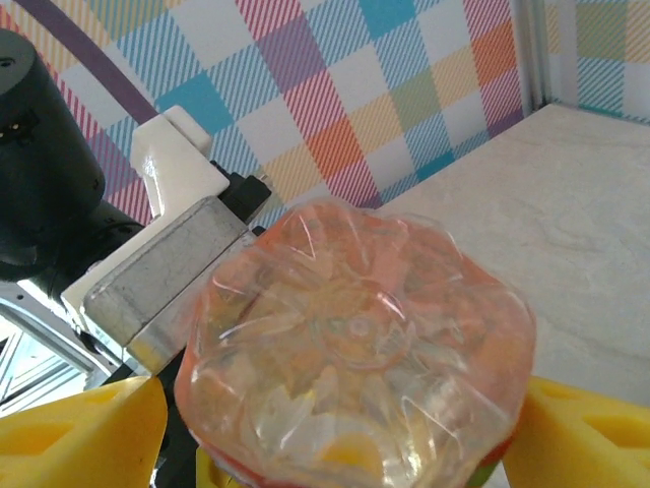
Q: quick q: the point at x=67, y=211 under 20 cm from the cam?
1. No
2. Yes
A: 2
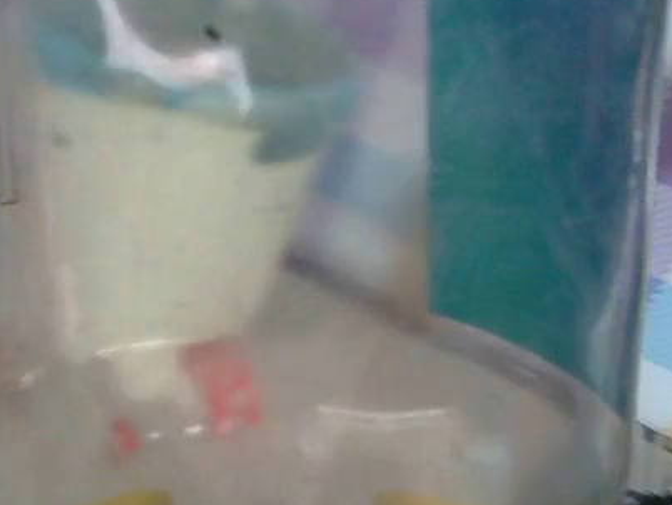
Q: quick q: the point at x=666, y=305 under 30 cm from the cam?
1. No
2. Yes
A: 1
